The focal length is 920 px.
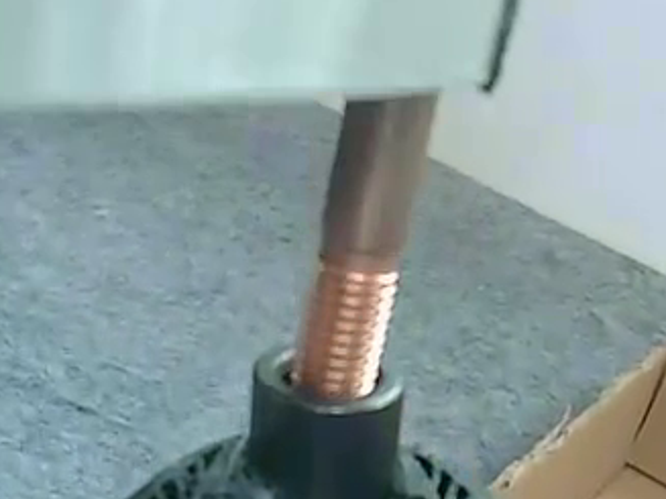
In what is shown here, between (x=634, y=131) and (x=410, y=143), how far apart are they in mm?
411

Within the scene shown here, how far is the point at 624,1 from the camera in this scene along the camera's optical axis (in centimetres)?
46.3

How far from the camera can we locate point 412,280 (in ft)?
1.386

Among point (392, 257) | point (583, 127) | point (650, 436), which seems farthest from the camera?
point (583, 127)

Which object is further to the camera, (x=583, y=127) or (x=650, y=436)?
(x=583, y=127)

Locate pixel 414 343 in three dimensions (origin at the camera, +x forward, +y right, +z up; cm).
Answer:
(37.3, 3.3, -3.8)

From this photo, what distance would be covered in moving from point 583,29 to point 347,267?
421 mm

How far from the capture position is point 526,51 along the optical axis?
1.662ft

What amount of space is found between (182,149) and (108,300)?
0.166 meters

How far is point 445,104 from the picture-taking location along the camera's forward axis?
0.553 metres

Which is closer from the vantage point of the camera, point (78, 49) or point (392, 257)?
point (78, 49)

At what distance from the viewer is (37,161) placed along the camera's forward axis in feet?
1.539

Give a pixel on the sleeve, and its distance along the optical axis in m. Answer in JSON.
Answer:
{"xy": [322, 481], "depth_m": 0.102}

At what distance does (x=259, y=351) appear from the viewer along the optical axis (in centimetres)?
35.0

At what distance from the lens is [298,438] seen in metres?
0.101

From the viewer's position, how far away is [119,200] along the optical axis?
17.53 inches

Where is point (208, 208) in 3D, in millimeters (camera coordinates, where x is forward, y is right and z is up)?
(454, -61, 20)

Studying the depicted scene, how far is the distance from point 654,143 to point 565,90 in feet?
0.190
